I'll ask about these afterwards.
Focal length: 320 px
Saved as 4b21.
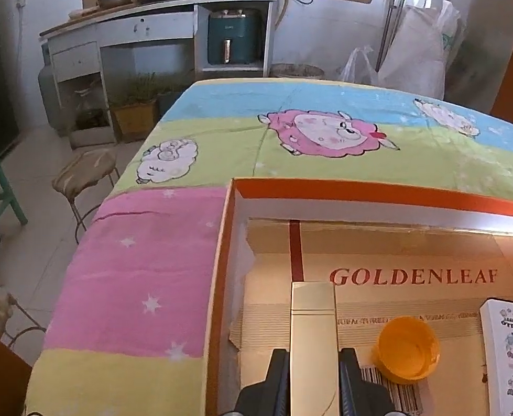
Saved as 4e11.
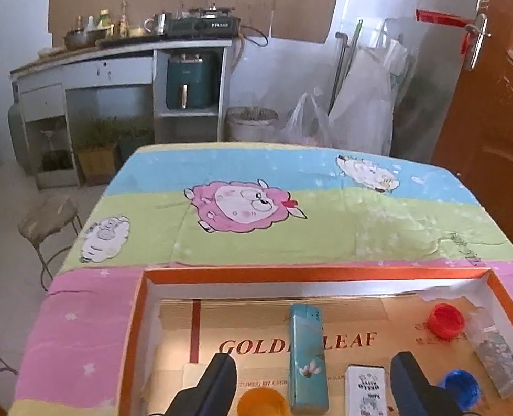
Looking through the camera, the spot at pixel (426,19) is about 120.3 centimetres away.
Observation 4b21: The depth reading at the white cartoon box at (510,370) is 9.9 centimetres.
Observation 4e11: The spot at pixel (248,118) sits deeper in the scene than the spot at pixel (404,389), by 168.9 centimetres.
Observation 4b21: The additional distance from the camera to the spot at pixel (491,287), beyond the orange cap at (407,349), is 3.6 centimetres.
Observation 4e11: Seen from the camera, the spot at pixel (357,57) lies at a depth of 137.6 centimetres.
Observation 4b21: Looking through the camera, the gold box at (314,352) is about 10.6 centimetres away.
